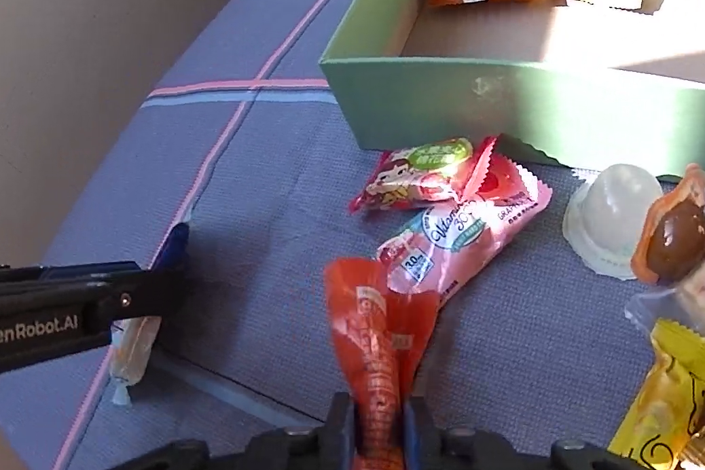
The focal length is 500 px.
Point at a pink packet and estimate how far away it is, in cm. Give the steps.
Location: (447, 244)
Edge pixels: (437, 203), (490, 259)
Span in pixels = sqrt((490 - 437)**2 + (259 - 203)**2) = 77 px
True span ~ 3.1 cm
Distance from the camera = focal length * true span / span in pixels = 500 * 3.1 / 77 = 20.1 cm
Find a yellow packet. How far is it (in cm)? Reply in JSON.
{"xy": [658, 425], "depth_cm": 13.9}
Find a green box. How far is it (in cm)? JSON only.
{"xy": [590, 119], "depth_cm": 17.6}
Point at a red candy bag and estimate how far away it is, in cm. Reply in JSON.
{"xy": [443, 170], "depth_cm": 20.3}
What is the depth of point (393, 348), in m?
0.14
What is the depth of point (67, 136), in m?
0.72
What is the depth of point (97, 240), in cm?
28.3
